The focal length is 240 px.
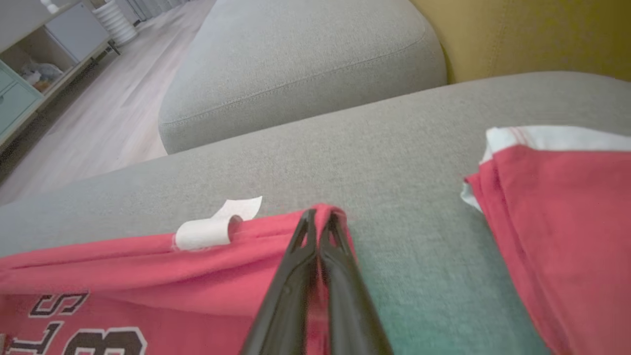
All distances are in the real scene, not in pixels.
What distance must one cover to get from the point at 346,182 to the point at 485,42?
0.31m

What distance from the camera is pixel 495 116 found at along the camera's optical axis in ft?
0.66

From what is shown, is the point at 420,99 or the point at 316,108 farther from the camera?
the point at 316,108

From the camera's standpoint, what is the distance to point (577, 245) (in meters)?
0.10

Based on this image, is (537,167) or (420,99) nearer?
(537,167)

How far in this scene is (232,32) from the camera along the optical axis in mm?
512

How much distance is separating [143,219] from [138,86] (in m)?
1.84

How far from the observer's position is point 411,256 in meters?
0.15

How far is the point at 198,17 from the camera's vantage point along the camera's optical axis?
2.17 m

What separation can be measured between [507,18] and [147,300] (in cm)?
45.8

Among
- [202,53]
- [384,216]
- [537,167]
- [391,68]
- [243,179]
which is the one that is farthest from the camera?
[202,53]

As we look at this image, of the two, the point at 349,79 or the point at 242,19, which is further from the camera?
the point at 242,19

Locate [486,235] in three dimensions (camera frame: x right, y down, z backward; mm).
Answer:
(101, 23, -142)

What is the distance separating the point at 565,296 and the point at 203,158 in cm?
30.7

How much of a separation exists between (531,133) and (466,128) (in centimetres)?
8.4

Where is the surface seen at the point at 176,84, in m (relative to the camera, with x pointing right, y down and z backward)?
(-0.278, -0.225, -0.476)

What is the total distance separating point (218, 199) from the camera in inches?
8.59

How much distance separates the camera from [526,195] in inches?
4.42

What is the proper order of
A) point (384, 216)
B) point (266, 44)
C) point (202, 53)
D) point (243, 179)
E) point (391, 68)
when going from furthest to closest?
point (202, 53) → point (266, 44) → point (391, 68) → point (243, 179) → point (384, 216)

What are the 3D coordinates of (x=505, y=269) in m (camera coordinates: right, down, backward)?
(0.103, 0.040, -0.129)

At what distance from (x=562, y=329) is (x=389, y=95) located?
0.38 meters

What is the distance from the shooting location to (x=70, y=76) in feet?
6.04

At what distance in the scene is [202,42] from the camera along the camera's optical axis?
55.3 centimetres
